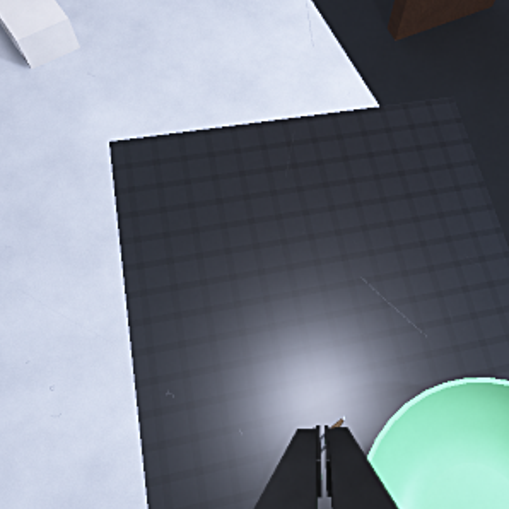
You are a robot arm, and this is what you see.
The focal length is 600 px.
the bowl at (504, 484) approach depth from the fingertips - 23.8 cm.
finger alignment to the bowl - Right: 12.2 cm, down: 13.0 cm.
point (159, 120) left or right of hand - Left.
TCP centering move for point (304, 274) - Left: 0.9 cm, up: 0.1 cm.
